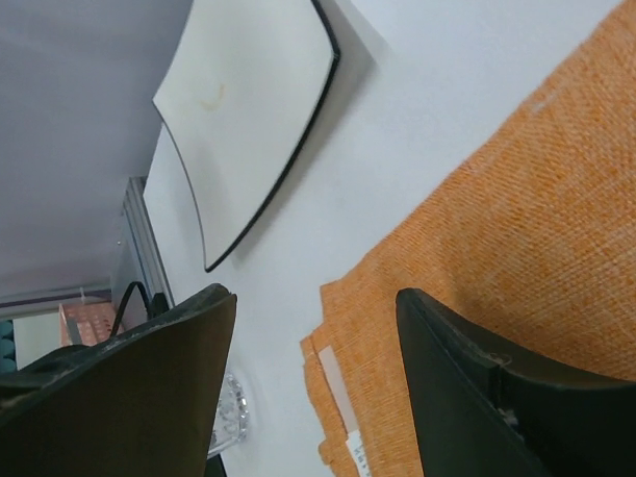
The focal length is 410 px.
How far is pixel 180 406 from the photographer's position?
94 millimetres

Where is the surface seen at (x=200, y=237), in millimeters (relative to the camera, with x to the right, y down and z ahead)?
(-121, 0, 424)

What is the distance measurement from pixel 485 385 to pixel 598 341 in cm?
8.1

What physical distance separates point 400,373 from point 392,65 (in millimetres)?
149

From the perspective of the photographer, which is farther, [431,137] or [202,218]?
[202,218]

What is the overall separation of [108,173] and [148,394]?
2.038 feet

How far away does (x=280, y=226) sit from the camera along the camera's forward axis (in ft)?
0.952

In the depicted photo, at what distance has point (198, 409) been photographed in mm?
106

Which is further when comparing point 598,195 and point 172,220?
point 172,220

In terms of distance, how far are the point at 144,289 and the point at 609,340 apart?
1.811 ft

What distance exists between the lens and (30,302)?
72.1 cm

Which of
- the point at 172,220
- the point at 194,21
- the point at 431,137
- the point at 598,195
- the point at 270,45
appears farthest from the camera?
the point at 172,220

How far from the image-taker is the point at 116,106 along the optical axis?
0.531 m

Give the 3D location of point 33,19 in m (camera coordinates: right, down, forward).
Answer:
(-0.286, -0.221, 0.414)

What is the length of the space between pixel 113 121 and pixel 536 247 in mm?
558

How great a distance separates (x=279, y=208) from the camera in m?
0.288

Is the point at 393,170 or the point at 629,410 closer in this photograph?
the point at 629,410

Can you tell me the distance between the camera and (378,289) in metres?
0.214

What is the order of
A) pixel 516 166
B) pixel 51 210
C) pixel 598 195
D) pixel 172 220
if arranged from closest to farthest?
pixel 598 195, pixel 516 166, pixel 172 220, pixel 51 210

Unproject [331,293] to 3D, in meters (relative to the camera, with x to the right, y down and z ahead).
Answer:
(0.008, 0.034, 0.249)

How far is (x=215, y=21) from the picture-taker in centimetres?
32.9

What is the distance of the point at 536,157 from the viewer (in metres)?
0.139

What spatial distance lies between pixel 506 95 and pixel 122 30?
0.452 metres
